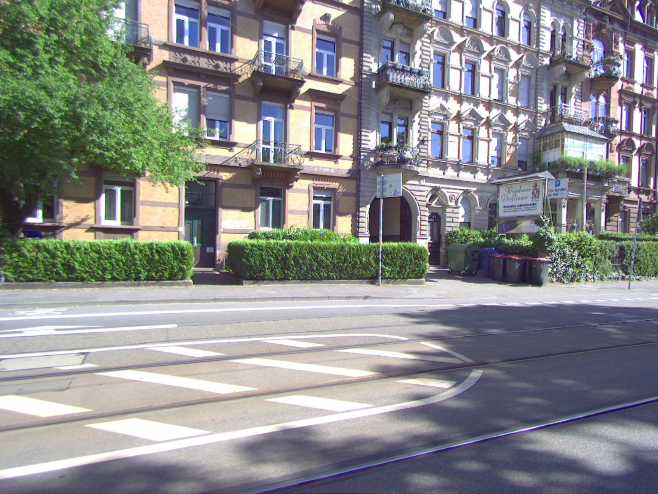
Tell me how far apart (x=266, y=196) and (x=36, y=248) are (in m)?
9.48

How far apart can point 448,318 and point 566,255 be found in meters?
12.8

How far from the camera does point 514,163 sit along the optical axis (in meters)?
24.5

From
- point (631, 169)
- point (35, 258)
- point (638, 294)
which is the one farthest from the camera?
point (631, 169)

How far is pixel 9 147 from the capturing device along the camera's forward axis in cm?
1051

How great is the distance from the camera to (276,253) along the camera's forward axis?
13.0 meters

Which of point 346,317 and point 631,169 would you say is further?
point 631,169

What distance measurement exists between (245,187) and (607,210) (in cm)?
2536

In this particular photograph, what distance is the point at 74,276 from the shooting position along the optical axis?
37.2 feet

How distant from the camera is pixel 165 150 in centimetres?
1209

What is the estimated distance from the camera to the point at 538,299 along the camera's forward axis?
36.0ft

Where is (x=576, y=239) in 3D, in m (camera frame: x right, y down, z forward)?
(11.10, -0.34, 17.86)

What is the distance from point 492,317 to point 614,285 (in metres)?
11.0

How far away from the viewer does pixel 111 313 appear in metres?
8.04

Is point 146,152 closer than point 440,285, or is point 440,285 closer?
point 146,152

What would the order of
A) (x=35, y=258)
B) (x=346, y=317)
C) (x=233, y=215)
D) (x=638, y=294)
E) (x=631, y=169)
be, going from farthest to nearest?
(x=631, y=169) > (x=233, y=215) > (x=638, y=294) > (x=35, y=258) > (x=346, y=317)

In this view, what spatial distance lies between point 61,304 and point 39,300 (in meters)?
0.46

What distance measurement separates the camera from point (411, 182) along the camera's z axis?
70.2ft

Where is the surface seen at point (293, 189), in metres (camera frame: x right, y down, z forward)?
(-1.65, -2.57, 18.97)

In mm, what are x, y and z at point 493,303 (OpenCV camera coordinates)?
(4141, 1370, 10075)

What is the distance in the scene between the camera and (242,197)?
59.1 ft

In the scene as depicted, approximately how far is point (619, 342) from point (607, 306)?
4238 mm

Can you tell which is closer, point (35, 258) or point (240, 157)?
point (35, 258)
